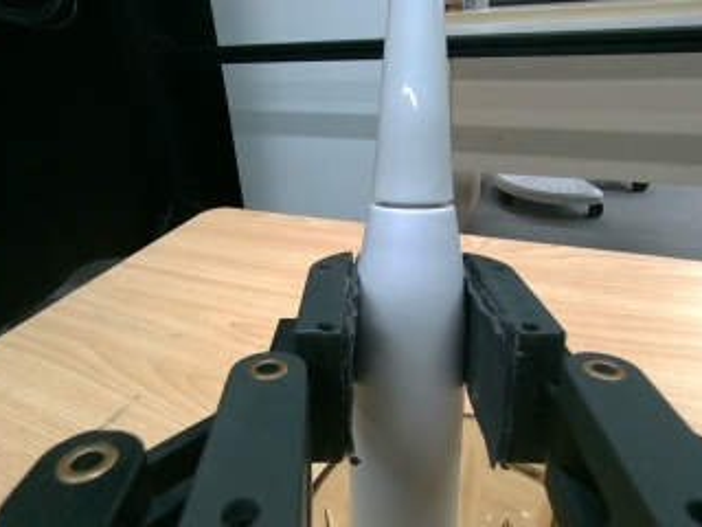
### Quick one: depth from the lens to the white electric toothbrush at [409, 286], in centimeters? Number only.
9

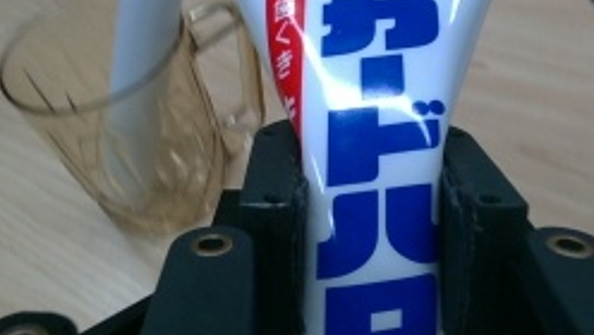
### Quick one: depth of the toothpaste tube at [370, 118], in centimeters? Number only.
8

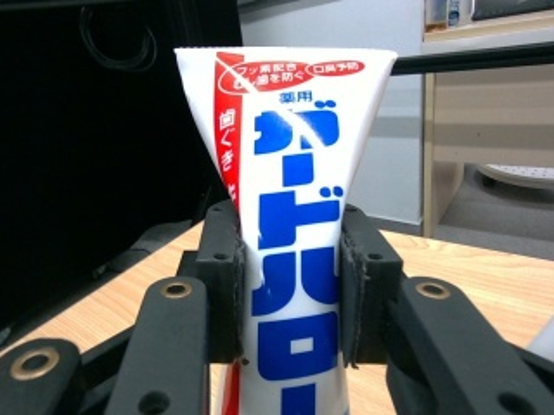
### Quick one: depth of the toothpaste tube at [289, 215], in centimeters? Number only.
9

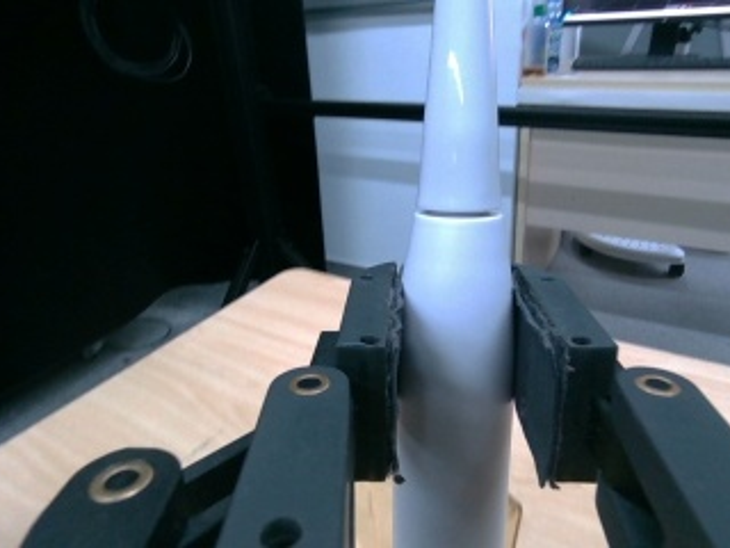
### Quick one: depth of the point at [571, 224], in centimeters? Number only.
139

